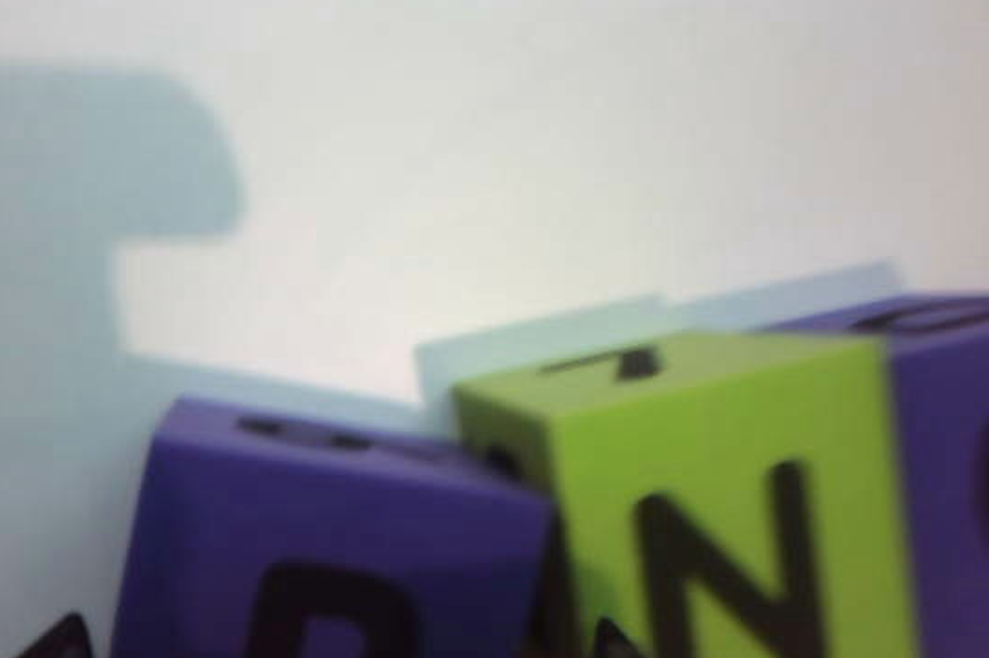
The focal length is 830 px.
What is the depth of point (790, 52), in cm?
16.2
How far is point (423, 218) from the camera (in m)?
0.149
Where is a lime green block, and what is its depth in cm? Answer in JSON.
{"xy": [715, 432], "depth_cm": 10.8}
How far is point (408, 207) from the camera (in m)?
0.148
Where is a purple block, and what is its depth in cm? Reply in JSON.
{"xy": [328, 589], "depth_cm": 9.8}
